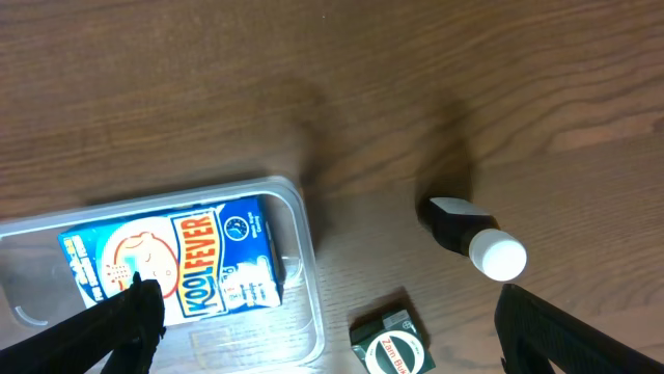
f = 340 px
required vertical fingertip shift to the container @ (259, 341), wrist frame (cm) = down by 22.0
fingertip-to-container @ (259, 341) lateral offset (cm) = left by 7.3
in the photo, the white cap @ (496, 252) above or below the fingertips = above
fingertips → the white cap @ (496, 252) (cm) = 16.3
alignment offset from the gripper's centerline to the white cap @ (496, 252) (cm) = right by 10.8, down by 5.8
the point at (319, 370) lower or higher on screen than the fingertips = lower
